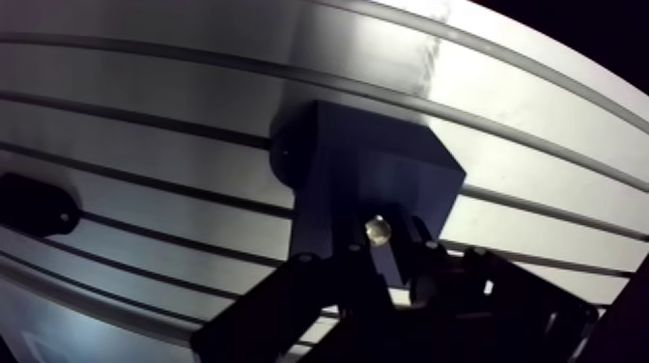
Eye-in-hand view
1. Work out how far pixel (296, 57) is from pixel (580, 325). Give it in centimeters. Tell me briefly.
19.7 centimetres or so.
2. Pixel (59, 175) and pixel (296, 57): which is further from the camera? Tell me briefly.
My answer is pixel (59, 175).
3. Find the difference in distance from the camera, pixel (248, 199) versus pixel (463, 267). Give it in centimeters. Tell me briefly.
Just about 13.9 centimetres.
4. Is pixel (580, 325) less than 4 centimetres out from the lens? Answer yes or no.
no
5. Please determine how far apart pixel (257, 59) and pixel (248, 199) are. Give it in centimeters. Tell me briefly.
approx 9.9 centimetres
